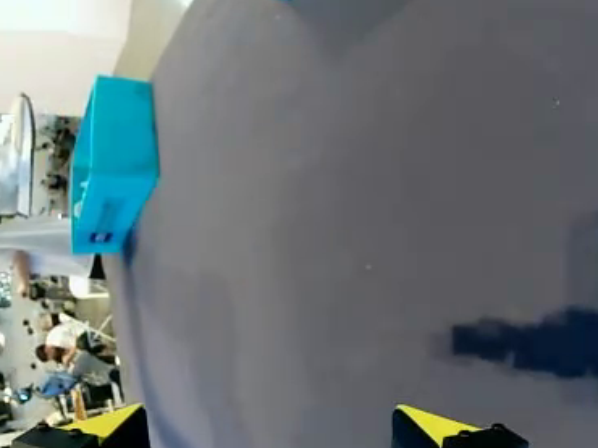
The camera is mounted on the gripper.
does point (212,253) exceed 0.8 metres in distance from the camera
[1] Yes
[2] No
2
